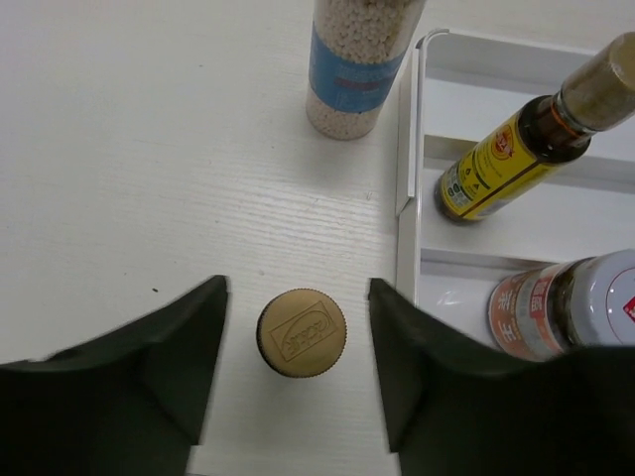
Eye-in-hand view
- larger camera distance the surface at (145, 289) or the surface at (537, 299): the surface at (145, 289)
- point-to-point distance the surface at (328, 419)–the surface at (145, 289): 0.153 metres
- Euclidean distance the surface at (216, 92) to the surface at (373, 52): 0.148 metres
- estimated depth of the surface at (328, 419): 0.256 metres
